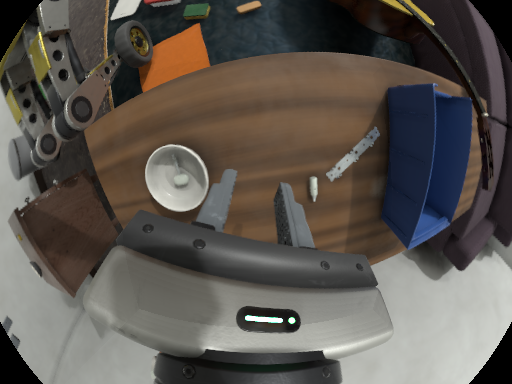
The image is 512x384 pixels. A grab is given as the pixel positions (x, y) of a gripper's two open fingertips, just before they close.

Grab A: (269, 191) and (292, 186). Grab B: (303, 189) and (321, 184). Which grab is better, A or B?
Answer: B

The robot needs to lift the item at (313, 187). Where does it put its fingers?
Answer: [[302, 190], [323, 186]]

